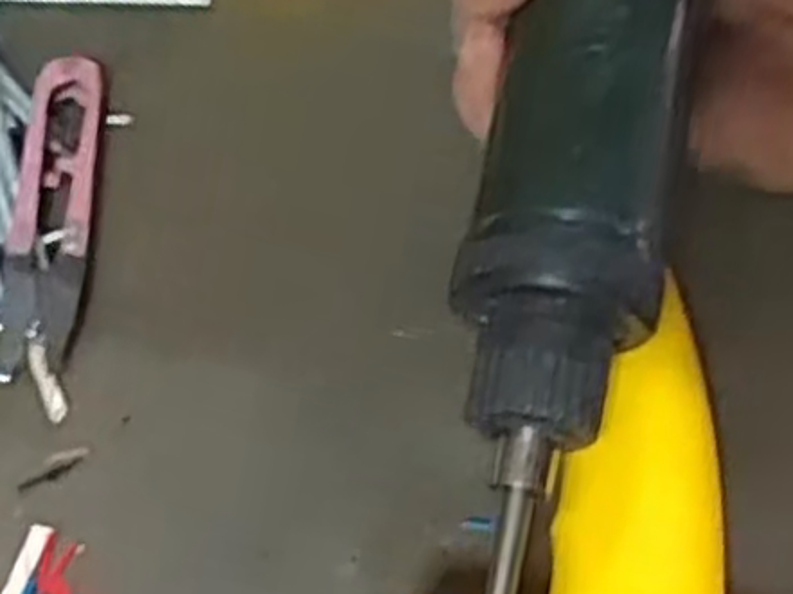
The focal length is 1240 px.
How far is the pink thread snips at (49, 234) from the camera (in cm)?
34.1
